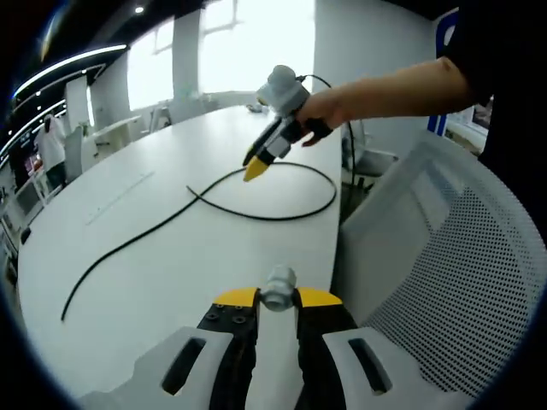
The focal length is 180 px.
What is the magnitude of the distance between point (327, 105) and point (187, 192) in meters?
0.364

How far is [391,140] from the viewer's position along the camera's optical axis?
5.946 ft

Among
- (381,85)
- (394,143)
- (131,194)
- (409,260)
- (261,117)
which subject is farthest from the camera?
(394,143)

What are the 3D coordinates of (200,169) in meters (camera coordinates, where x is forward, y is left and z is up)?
(0.508, 0.230, 0.111)

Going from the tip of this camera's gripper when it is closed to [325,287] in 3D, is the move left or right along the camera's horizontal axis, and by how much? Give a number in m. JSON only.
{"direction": "right", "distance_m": 0.067}

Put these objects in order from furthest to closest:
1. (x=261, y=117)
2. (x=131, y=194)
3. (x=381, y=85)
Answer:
(x=261, y=117) → (x=131, y=194) → (x=381, y=85)

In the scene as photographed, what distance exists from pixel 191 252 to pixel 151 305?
0.377 feet

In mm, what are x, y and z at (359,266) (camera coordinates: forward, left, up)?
(243, -127, -93)

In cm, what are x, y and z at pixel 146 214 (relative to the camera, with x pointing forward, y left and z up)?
(33.3, 29.3, -2.0)

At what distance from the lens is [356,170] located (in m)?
1.234

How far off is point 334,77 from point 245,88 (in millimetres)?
1178

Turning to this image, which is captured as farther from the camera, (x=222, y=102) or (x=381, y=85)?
(x=222, y=102)

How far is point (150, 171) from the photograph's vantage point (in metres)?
0.503

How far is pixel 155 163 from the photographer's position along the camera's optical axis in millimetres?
554

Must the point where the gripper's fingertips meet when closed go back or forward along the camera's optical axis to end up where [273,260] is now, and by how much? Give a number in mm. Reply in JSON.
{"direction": "forward", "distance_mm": 154}

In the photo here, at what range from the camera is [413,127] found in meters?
1.589

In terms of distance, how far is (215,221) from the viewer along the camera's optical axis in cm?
33.3

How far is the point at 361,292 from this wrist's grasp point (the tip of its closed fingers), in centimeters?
16.2

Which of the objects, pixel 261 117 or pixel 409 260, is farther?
pixel 261 117

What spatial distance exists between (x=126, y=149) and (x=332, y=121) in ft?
3.691

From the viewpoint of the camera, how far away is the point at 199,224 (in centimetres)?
32.4

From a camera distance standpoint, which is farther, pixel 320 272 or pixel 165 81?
pixel 165 81

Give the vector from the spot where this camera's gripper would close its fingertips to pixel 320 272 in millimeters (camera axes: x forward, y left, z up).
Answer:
(137, -64, -42)

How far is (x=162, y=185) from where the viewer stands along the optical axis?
16.93 inches

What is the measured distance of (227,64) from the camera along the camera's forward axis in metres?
1.875

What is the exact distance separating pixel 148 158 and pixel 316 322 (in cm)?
80.4

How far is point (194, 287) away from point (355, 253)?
9.93 inches
